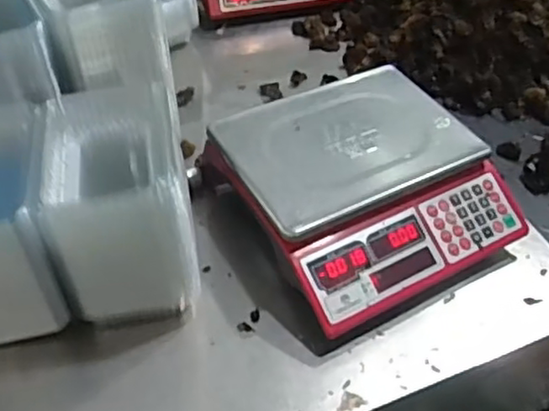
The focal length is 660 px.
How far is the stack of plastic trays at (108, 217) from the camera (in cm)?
73.2
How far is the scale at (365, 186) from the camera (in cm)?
83.7
